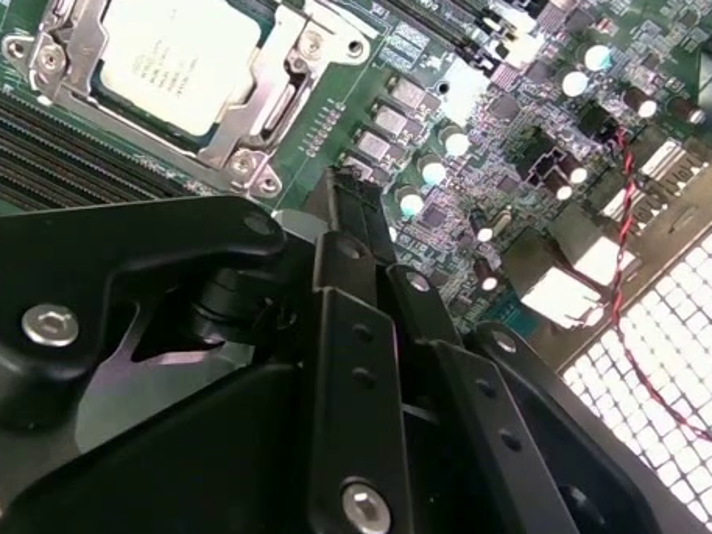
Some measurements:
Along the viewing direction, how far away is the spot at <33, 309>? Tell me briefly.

Maybe 0.070 meters.

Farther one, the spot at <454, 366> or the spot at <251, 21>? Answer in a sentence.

The spot at <251, 21> is further away.

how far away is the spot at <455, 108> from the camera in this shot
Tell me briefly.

Maybe 0.208 meters.

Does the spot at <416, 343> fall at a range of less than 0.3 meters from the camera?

Yes

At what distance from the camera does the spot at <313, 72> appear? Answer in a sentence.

The spot at <313, 72> sits about 0.193 meters away.

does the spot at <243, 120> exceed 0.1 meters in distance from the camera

Yes

